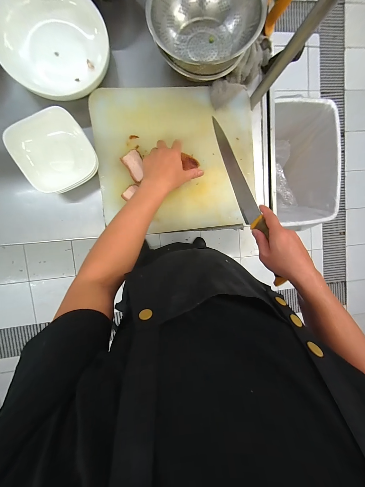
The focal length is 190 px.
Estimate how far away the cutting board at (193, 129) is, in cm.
46.5
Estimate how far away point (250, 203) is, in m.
0.382
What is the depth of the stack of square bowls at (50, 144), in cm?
41.0
